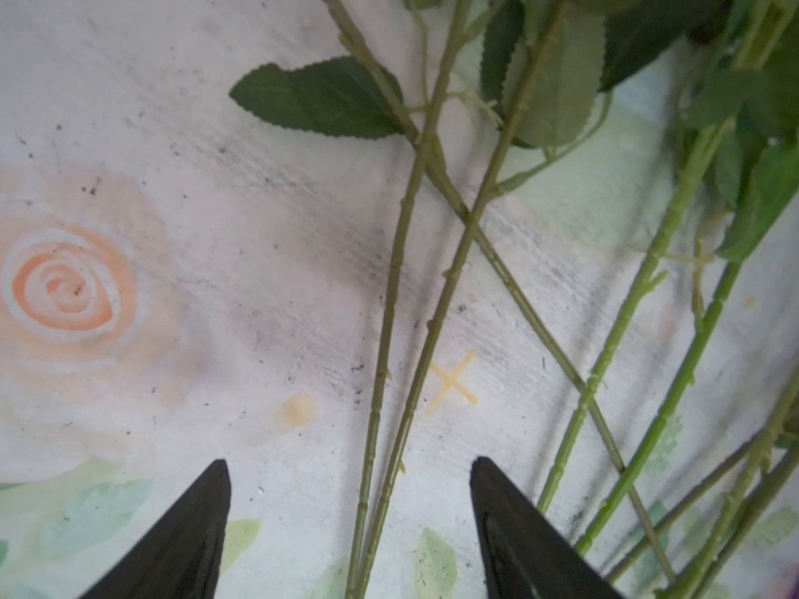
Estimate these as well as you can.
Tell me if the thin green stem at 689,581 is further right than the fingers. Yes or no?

Yes.

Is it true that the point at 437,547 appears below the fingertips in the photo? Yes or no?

Yes.

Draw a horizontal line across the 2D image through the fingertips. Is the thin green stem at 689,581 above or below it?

Below.

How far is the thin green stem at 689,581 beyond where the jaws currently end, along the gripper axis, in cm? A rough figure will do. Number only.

3

